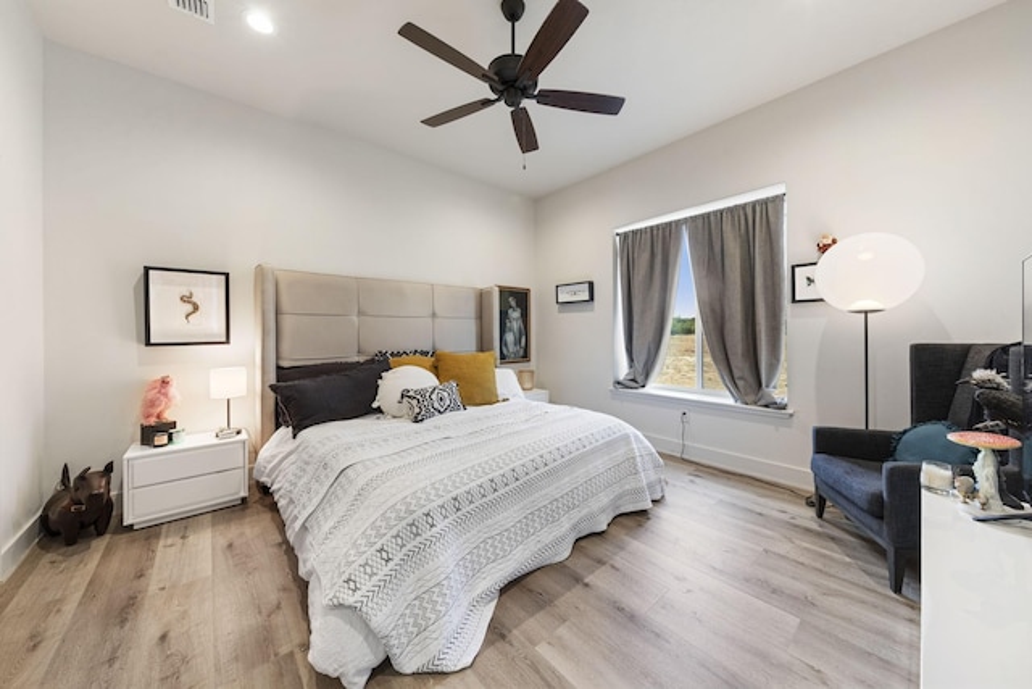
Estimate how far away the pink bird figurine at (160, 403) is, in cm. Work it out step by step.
Edge pixels: (163, 375), (153, 424)
Physical span ≈ 33.1 cm
Span in the image = sqrt((163 - 153)^2 + (424 - 375)^2) = 50 px
Focal length ≈ 380 px
Distance from the camera = focal length * physical span / span in the image = 380 * 33.1 / 50 = 251.6 cm
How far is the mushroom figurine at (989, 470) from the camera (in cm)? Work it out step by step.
Edge pixels: (984, 431), (985, 510)
Physical span ≈ 24.2 cm
Span in the image = sqrt((985 - 984)^2 + (510 - 431)^2) = 79 px
Distance from the camera = focal length * physical span / span in the image = 380 * 24.2 / 79 = 116.4 cm
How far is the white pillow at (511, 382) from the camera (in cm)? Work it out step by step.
Edge pixels: (505, 367), (505, 400)
Physical span ≈ 31.2 cm
Span in the image = 400 - 367 = 33 px
Distance from the camera = focal length * physical span / span in the image = 380 * 31.2 / 33 = 359.3 cm
